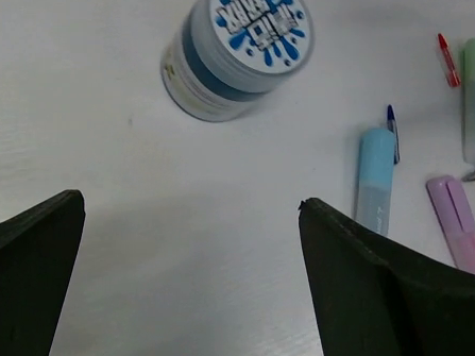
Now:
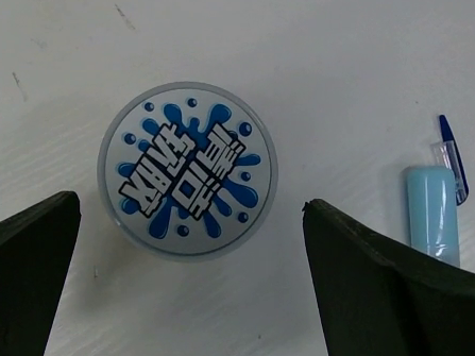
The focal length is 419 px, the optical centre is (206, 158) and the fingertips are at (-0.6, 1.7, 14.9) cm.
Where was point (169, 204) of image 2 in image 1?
[244, 34]
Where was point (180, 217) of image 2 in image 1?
[249, 44]
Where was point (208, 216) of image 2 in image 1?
[267, 52]
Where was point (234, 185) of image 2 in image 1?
[286, 42]
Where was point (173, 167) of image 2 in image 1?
[253, 14]
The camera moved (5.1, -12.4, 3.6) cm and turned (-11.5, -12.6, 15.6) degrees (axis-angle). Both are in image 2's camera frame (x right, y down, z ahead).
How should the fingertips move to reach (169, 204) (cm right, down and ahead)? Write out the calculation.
Match in image 1: (244, 34)
Lens distortion: small
Corrected for the turn = (244, 34) rotated by (11.5, 12.6, -15.6) degrees = (295, -91)
Disparity in y = -91 − 204 = -295 px
Pixels from centre = -91 − 158 = -249 px
Depth = (focal length × move down − pixels from centre × move ahead) ÷ disparity = (419 × (-12.4) − (-249) × 3.6) ÷ (-295) = (-5195.6 − (-896.4)) ÷ (-295) = -4299.2 ÷ (-295) = 14.6 cm
Right of the camera = (x − centre x) × depth ÷ focal length = (169 − 206) × 14.6 ÷ 419 = -1.3 cm
Down from the camera = (y − centre y) × depth ÷ focal length = (204 − 158) × 14.6 ÷ 419 = 1.6 cm
Offset = (right, down, depth) − fingertips = (-1.3, 1.6, 14.6) − (-0.6, 1.7, 14.9) = (-0.7, -0.1, -0.3) cm
Between the fingers? yes
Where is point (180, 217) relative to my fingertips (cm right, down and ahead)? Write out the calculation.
Match in image 1: (249, 44)
Lens distortion: small
Corrected for the turn = (249, 44) rotated by (11.5, 12.6, -15.6) degrees = (303, -81)
Disparity in y = -81 − 217 = -298 px
Pixels from centre = -81 − 158 = -239 px
Depth = (focal length × move down − pixels from centre × move ahead) ÷ disparity = (419 × (-12.4) − (-239) × 3.6) ÷ (-298) = (-5195.6 − (-860.4)) ÷ (-298) = -4335.2 ÷ (-298) = 14.5 cm
Right of the camera = (x − centre x) × depth ÷ focal length = (180 − 206) × 14.5 ÷ 419 = -0.9 cm
Down from the camera = (y − centre y) × depth ÷ focal length = (217 − 158) × 14.5 ÷ 419 = 2.0 cm
Offset = (right, down, depth) − fingertips = (-0.9, 2.0, 14.5) − (-0.6, 1.7, 14.9) = (-0.3, 0.3, -0.4) cm
Between the fingers? yes
